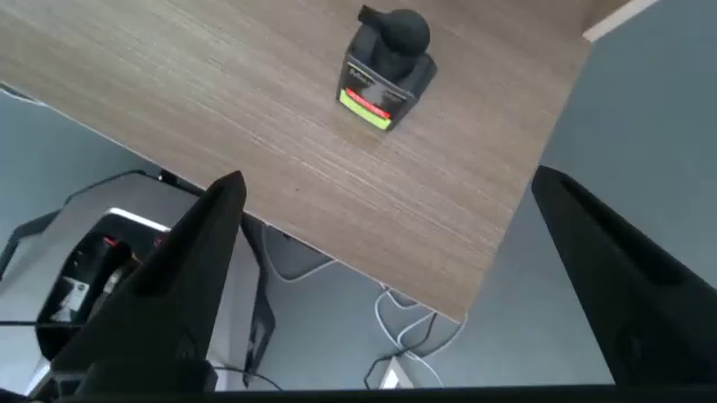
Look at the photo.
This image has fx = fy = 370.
**Question:** If you measured straight from the surface at (577, 249) to the surface at (513, 309) with a ruler, what would you get? Reply in plain English.
**Answer:** As the crow flies, the surface at (577, 249) to the surface at (513, 309) is 120.5 cm.

**Question:** Let me know the depth of the surface at (531, 331). Reply in plain English.
**Answer:** From the viewpoint of this photo, the surface at (531, 331) is 116.6 cm away.

**Question:** If you measured from the camera, how much farther would the surface at (513, 309) be than the surface at (652, 268)? Reply in plain English.
**Answer:** Behind the surface at (652, 268), at a greater camera distance, sits the surface at (513, 309), by 108.6 cm.

**Question:** How far off is the surface at (531, 331) from the surface at (652, 268)? Reply in plain English.
**Answer:** The distance of the surface at (652, 268) from the surface at (531, 331) is about 126.4 cm.

**Question:** Let me check the distance from the surface at (484, 141) to the surface at (477, 264). Reply in plain English.
**Answer:** The surface at (484, 141) and the surface at (477, 264) sit about 12.7 cm from each other.

**Question:** Give me the depth of the surface at (499, 336). Reply in plain English.
**Answer:** The distance from the camera to the surface at (499, 336) is 114.5 cm.

**Question:** Which is the closer of the two, the surface at (477, 264) or the surface at (577, 249)? Reply in plain English.
**Answer:** From the camera's viewpoint, the closer of the surface at (477, 264) and the surface at (577, 249) is the surface at (577, 249).

